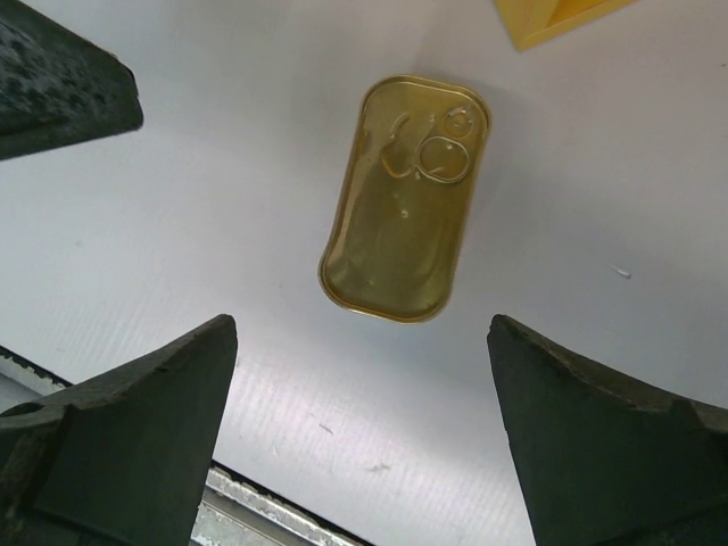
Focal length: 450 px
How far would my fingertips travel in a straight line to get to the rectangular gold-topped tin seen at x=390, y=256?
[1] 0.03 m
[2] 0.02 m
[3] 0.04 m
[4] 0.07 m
[3] 0.04 m
